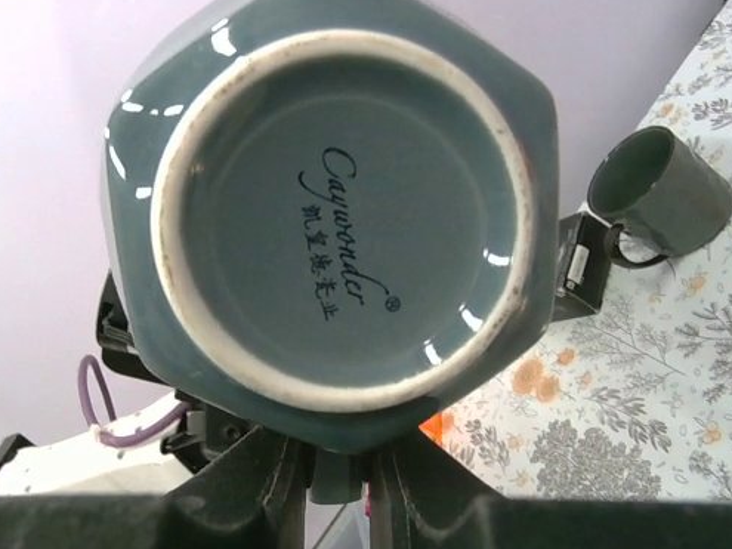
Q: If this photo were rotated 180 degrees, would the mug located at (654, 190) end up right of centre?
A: no
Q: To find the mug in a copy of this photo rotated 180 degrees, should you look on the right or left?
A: left
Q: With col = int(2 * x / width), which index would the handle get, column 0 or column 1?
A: column 1
